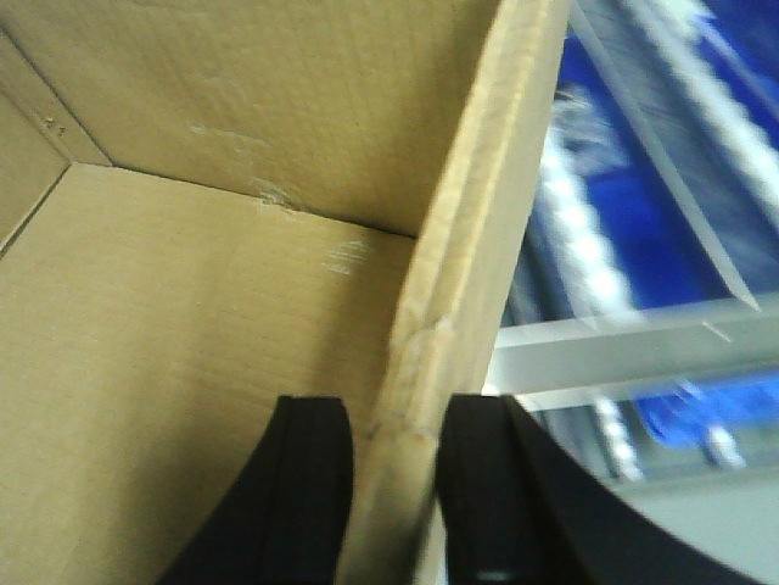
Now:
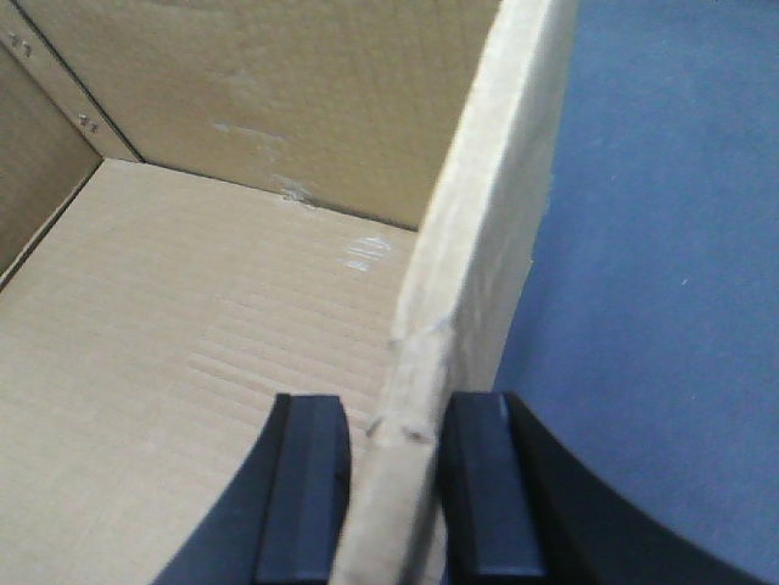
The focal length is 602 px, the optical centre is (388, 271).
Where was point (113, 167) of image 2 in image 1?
[82, 171]
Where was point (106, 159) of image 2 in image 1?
[74, 162]
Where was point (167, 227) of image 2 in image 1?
[144, 233]
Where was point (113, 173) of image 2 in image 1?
[83, 178]
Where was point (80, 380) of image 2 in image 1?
[58, 397]
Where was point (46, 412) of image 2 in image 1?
[23, 431]
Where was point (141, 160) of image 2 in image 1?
[112, 163]
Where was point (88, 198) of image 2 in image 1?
[58, 203]
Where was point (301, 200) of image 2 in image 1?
[281, 204]
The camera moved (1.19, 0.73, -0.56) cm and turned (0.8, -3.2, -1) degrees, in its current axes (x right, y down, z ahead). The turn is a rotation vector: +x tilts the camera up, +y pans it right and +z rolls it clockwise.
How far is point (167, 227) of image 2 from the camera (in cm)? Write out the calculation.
In image 1: (144, 233)
Lens distortion: small
Without the rotation = (144, 233) rotated by (-0.8, 3.2, 1) degrees = (183, 238)
Parallax in x = 183 - 167 = 16 px
Pixels from centre = 183 - 388 = -205 px
Depth = (focal length * move right - pixels from centre * move ahead) / parallax = (602 * 1.19 - (-205) * (-0.56)) / 16 = (716.38 - 114.8) / 16 = 601.58 / 16 = 37.6 cm
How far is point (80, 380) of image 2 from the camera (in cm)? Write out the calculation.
In image 1: (58, 397)
Lens distortion: small
Without the rotation = (58, 397) rotated by (-0.8, 3.2, 1) degrees = (97, 397)
Parallax in x = 97 - 80 = 17 px
Pixels from centre = 97 - 388 = -291 px
Depth = (focal length * move right - pixels from centre * move ahead) / parallax = (602 * 1.19 - (-291) * (-0.56)) / 17 = (716.38 - 162.96) / 17 = 553.42 / 17 = 32.6 cm
